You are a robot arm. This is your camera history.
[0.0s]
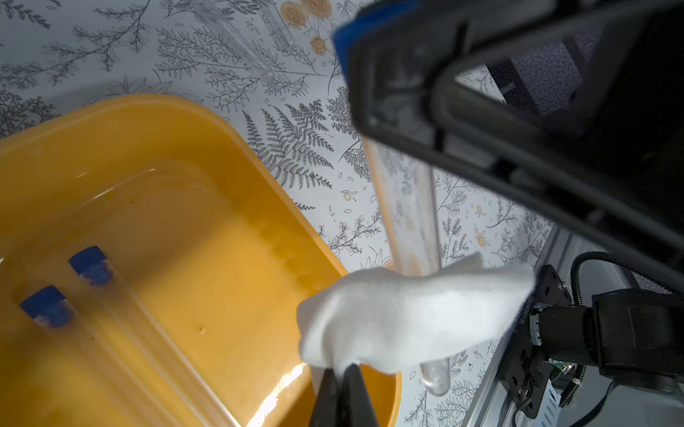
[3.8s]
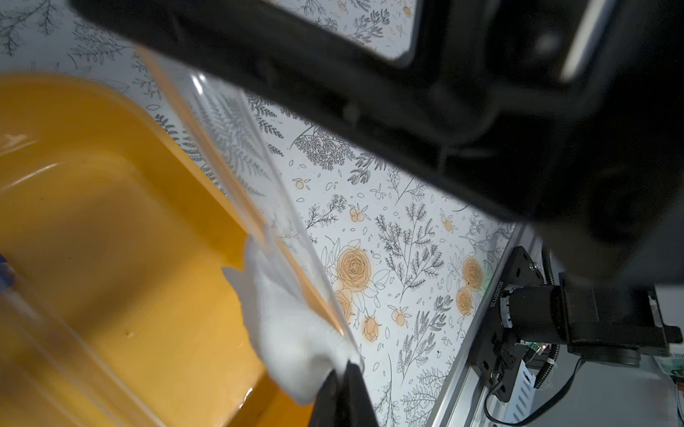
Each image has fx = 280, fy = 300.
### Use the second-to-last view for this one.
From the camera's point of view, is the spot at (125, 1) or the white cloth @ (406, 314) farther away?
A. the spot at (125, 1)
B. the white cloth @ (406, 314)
A. the spot at (125, 1)

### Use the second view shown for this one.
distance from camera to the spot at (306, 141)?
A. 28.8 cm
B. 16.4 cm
A. 28.8 cm

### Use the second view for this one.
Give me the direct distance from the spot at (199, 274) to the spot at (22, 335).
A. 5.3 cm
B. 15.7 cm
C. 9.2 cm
C. 9.2 cm

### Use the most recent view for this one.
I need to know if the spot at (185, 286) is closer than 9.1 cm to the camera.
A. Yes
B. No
B. No

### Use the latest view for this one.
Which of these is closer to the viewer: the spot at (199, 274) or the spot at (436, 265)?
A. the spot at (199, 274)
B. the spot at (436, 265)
A. the spot at (199, 274)

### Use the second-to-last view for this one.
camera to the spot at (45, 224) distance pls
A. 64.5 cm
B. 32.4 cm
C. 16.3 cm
C. 16.3 cm

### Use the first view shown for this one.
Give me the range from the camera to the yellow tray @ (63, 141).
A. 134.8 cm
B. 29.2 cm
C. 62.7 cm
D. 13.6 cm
D. 13.6 cm

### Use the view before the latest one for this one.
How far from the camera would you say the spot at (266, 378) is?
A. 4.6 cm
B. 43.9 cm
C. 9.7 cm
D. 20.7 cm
D. 20.7 cm

